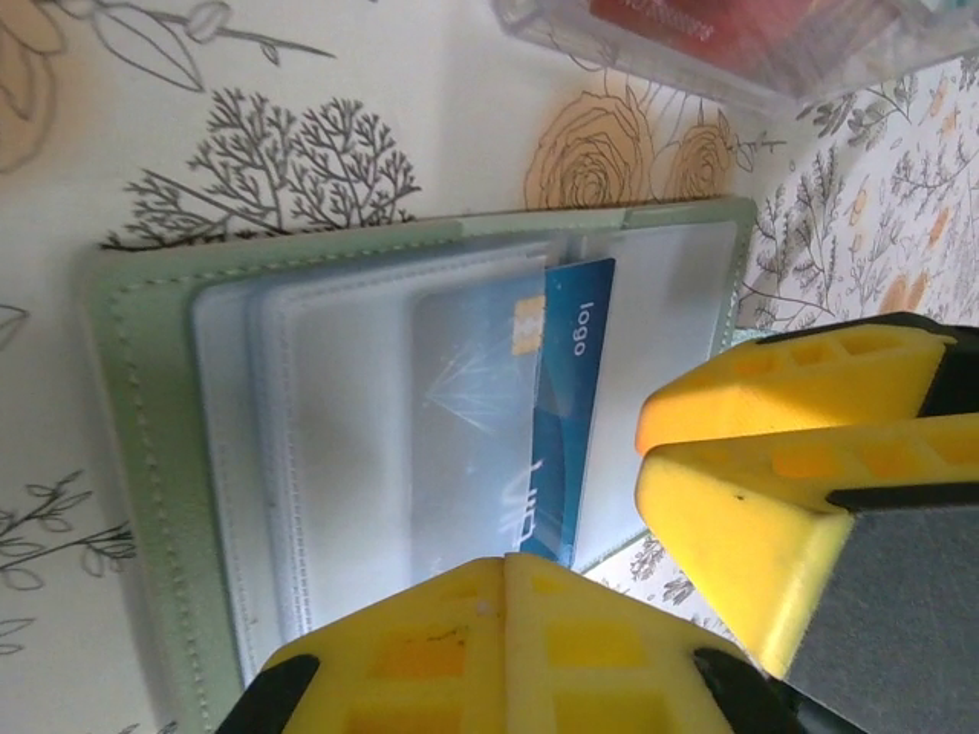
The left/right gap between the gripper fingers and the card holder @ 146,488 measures 0.053 meters to the left.
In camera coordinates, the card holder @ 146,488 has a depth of 0.086 meters.
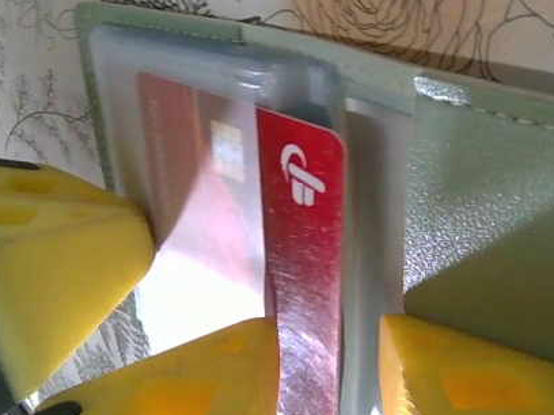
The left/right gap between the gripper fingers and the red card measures 0.005 meters to the left.
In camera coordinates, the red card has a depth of 0.093 meters.
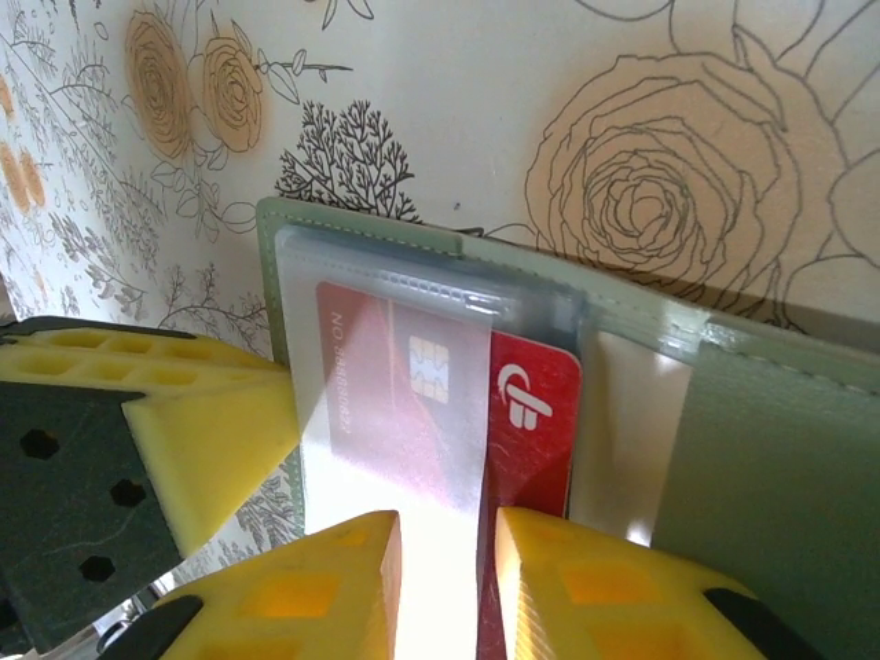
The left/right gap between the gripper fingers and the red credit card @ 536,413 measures 0.013 meters to the right.
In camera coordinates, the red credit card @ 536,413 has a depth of 0.081 meters.
